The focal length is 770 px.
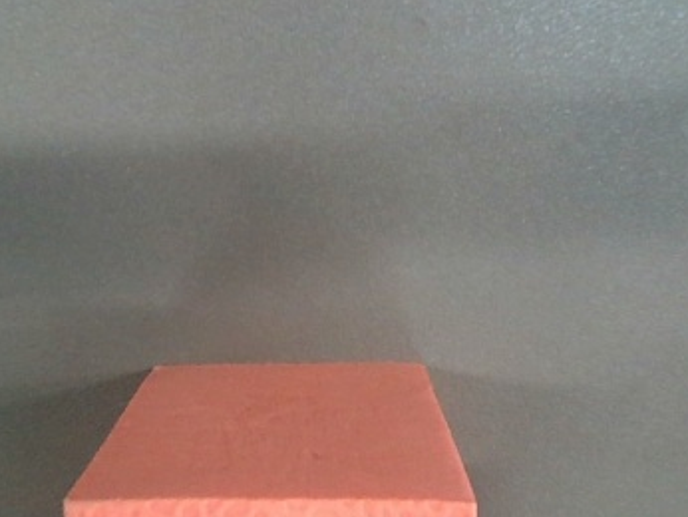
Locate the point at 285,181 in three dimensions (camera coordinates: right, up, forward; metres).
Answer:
(-0.012, 0.016, 0.156)

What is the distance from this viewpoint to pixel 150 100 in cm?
15.3

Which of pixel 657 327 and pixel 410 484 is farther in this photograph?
pixel 657 327

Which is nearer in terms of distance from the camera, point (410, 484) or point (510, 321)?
point (410, 484)

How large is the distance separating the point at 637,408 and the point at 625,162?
0.179ft

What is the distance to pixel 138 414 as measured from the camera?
0.140 metres

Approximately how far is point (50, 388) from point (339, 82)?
91 mm

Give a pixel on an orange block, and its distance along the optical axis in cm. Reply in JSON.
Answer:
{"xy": [275, 486], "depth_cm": 11.5}

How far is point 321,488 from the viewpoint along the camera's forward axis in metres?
0.115

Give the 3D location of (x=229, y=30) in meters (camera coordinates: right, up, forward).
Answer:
(-0.022, 0.045, 0.150)

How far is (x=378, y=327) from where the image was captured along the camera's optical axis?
6.44 inches

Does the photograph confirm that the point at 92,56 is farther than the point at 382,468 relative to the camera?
Yes

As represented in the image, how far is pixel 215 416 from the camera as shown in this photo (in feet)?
0.454

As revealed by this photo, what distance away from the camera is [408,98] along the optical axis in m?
0.153

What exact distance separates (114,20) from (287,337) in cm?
7.3

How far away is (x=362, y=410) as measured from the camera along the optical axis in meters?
0.141

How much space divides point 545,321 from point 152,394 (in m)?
0.083

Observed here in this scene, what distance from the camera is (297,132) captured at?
154 millimetres
